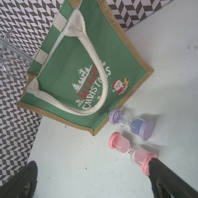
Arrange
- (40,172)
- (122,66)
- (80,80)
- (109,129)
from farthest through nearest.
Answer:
(40,172), (109,129), (122,66), (80,80)

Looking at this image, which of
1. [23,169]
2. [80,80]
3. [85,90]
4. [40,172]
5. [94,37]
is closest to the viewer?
[23,169]

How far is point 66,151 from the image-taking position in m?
0.419

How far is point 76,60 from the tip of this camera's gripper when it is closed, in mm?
172

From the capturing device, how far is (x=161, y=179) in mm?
73

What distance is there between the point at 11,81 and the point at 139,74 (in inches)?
29.08

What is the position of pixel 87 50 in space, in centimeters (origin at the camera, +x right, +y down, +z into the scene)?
(-2.0, -8.0, 19.6)

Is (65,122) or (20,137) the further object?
(20,137)

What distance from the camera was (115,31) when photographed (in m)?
0.235

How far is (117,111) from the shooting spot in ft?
1.004

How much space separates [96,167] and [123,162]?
87mm

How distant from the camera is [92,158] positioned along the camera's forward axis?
33.1cm

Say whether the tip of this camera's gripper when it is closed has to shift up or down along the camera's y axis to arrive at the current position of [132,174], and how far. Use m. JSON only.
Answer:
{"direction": "down", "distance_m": 0.102}

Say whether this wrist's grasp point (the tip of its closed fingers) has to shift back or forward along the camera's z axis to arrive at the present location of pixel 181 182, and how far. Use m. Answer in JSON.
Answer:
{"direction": "back", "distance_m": 0.027}

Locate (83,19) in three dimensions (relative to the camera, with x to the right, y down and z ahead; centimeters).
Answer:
(-2.5, -11.3, 17.2)

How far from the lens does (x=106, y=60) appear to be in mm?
257

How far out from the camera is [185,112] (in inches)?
9.73

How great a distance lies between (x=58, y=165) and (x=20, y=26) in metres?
0.669

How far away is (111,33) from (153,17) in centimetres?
27.6

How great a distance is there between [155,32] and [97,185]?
0.456m

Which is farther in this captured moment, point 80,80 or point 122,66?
point 122,66

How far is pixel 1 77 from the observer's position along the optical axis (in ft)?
1.964

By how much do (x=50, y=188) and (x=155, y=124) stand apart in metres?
0.425

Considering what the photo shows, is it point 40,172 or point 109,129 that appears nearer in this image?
point 109,129

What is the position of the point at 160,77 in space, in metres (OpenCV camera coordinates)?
(0.155, -0.051, 0.311)

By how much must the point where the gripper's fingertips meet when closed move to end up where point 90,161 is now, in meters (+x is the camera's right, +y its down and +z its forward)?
(-0.018, 0.124, 0.238)

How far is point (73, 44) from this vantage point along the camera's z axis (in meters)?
0.190
